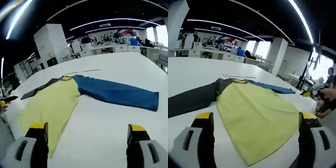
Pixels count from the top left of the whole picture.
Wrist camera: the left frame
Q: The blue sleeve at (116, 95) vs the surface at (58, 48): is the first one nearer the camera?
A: Yes
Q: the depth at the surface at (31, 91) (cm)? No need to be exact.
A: 52 cm
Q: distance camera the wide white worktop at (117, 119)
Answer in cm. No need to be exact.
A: 15 cm
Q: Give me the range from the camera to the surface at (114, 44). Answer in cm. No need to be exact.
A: 234 cm
